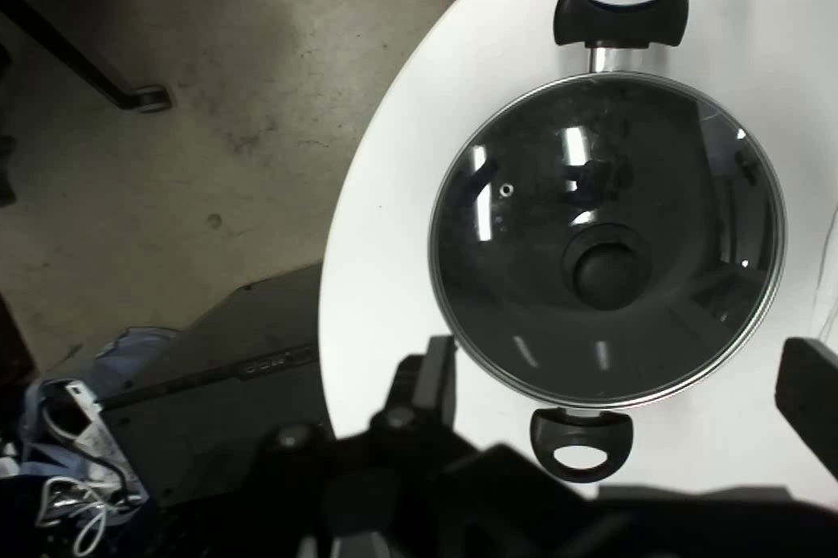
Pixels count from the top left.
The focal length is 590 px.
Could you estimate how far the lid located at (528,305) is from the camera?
The depth is 44.5 cm.

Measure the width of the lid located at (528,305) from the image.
roughly 24.6 cm

